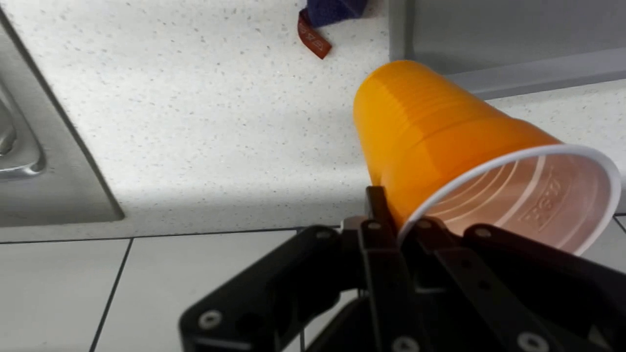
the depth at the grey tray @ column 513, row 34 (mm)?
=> 276 millimeters
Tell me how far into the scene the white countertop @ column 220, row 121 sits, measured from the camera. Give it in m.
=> 0.321 meters
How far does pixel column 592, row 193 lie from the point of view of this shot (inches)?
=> 5.9 inches
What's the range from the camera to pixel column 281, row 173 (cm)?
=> 37.2 centimeters
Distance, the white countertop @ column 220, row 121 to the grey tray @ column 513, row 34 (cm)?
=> 25.1 centimeters
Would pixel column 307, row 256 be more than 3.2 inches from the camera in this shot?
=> Yes
